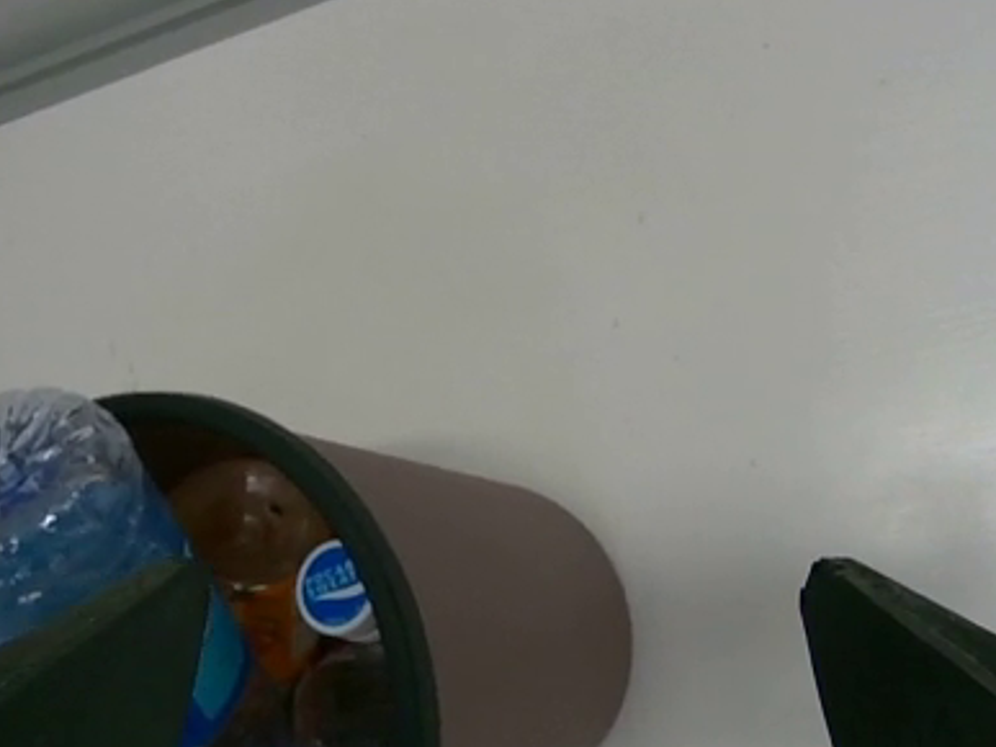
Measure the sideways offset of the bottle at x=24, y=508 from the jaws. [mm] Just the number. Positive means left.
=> 122
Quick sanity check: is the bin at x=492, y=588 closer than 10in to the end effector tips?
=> Yes
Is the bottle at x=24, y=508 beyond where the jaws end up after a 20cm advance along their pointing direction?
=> No
